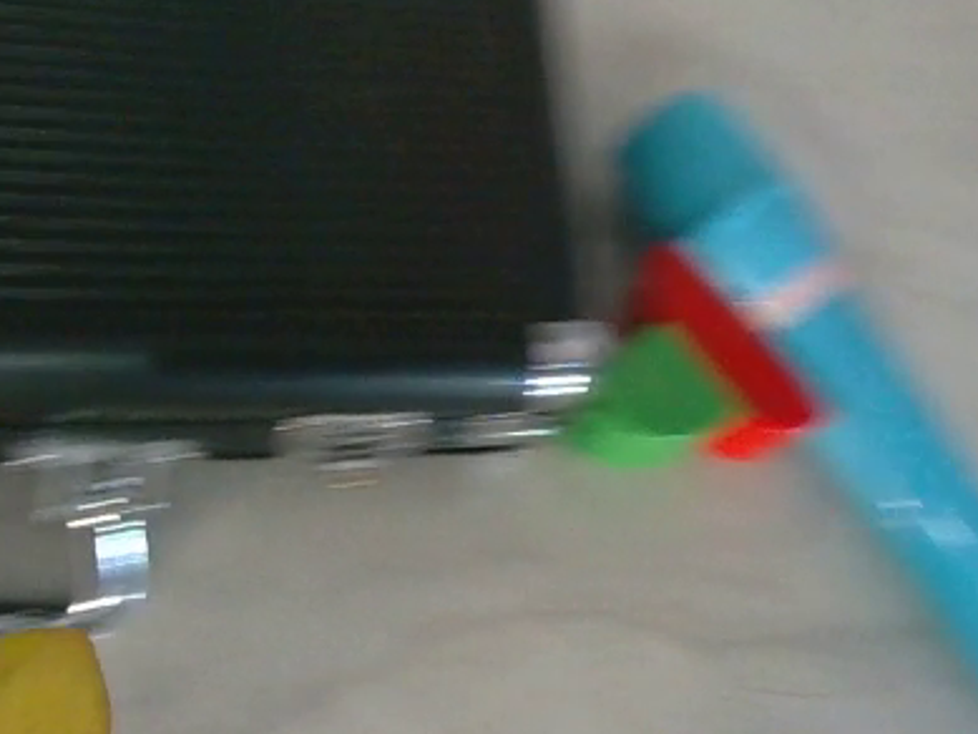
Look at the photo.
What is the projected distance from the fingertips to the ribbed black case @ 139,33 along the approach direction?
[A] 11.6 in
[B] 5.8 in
B
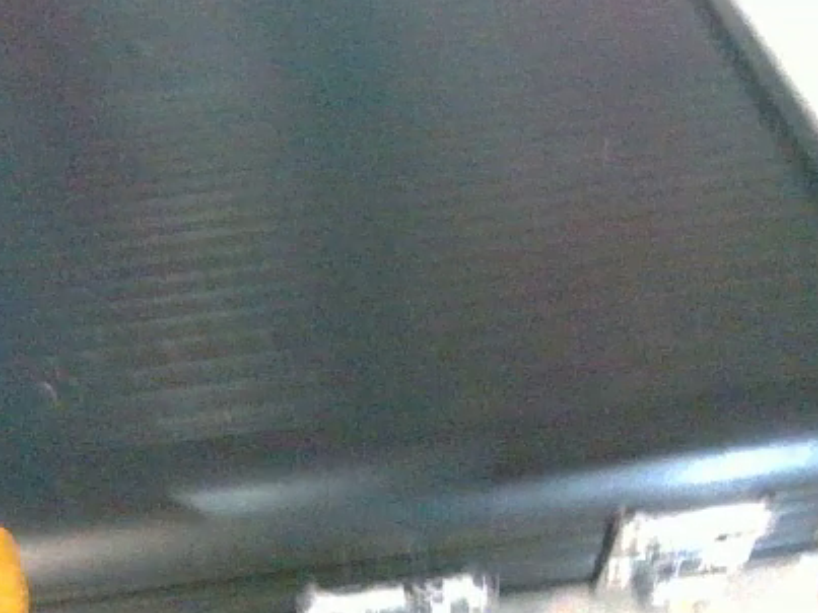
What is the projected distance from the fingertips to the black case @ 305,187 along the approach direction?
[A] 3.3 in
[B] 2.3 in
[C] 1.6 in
A
